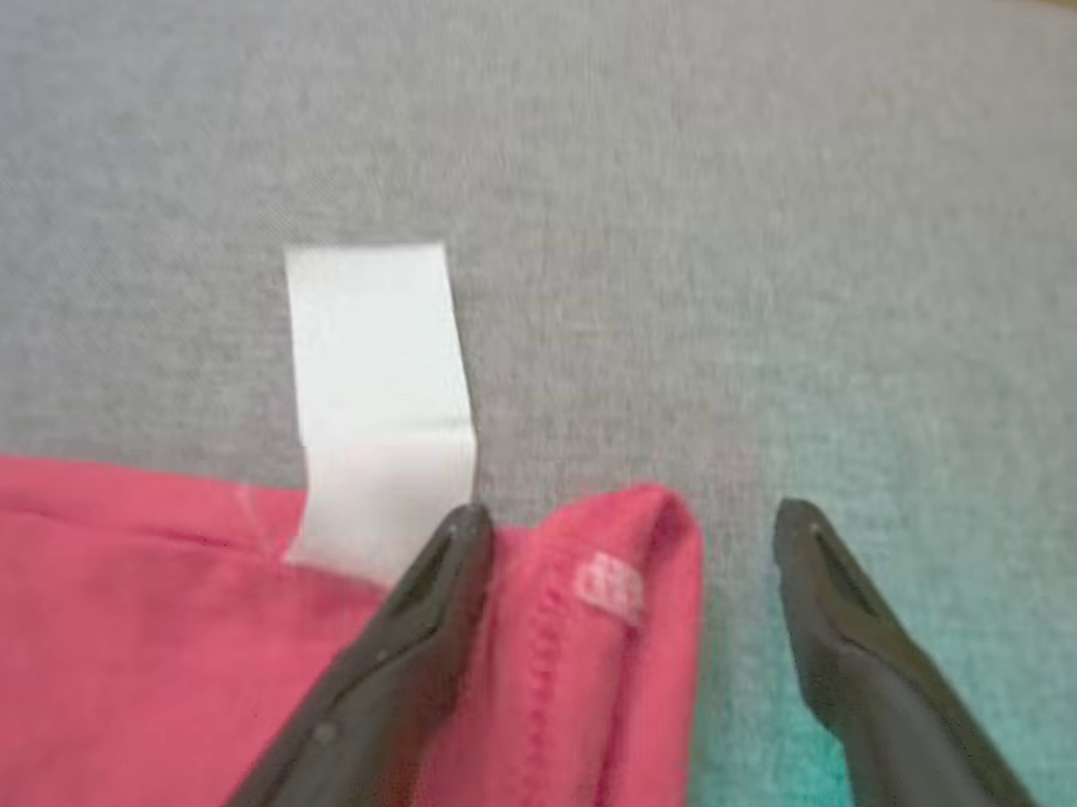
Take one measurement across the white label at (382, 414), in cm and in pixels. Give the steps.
Physical size ≈ 2.7 cm
Edges: (297, 416), (472, 413)
Apparent size = sqrt((472 - 297)^2 + (416 - 413)^2) = 175 px
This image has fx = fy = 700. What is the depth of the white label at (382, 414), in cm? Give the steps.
Distance = focal length * physical size / apparent size = 700 * 2.7 / 175 = 10.8 cm
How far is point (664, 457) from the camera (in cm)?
11.2
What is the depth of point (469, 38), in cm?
15.4
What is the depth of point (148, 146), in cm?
12.9
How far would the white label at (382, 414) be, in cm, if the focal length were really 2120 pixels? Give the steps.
Distance = focal length * physical size / apparent size = 2120 * 2.7 / 175 = 32.7 cm
